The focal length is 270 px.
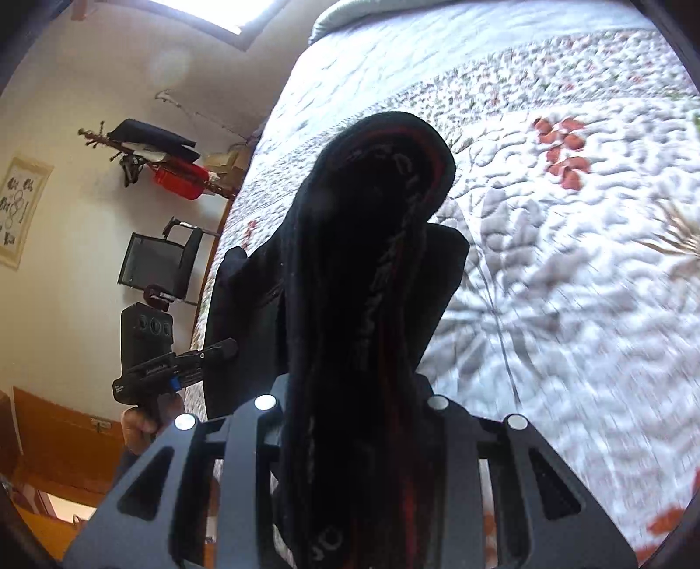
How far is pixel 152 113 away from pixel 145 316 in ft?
8.321

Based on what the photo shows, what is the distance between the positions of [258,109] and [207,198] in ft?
3.078

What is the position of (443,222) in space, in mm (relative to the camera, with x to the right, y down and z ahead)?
(95, -66, 257)

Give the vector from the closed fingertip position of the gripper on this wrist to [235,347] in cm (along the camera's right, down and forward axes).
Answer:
(-12.2, 2.7, 12.5)

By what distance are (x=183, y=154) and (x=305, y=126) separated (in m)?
1.508

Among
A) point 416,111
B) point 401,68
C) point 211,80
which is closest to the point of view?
point 416,111

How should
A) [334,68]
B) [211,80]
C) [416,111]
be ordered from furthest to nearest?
1. [211,80]
2. [334,68]
3. [416,111]

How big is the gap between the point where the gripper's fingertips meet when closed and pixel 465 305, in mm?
133

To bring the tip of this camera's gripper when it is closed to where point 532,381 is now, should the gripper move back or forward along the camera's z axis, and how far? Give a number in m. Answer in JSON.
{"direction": "forward", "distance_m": 0.027}

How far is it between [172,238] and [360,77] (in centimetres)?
192.1

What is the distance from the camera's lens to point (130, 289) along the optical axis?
1.596 metres

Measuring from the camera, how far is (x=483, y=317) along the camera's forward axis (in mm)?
202

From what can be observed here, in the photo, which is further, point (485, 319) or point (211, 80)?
point (211, 80)

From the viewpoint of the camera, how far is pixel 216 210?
217.6 centimetres

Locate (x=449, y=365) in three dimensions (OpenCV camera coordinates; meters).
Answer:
(0.084, 0.067, 0.211)

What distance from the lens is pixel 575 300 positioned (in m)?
0.147

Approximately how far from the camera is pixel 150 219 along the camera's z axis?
5.614 ft

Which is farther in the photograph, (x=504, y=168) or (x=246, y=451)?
(x=504, y=168)

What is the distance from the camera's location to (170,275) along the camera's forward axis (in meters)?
1.683

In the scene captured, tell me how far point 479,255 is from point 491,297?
0.041m

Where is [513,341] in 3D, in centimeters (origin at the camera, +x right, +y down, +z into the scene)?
(12.6, 4.2, 17.8)

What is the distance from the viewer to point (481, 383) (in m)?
0.186

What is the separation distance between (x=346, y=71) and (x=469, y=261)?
28.91 inches

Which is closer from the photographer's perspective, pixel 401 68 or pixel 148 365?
pixel 148 365

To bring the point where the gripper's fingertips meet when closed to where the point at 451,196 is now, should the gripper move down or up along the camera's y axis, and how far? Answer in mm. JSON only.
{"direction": "up", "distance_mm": 133}

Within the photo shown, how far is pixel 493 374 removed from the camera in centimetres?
18.1

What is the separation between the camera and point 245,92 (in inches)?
67.39
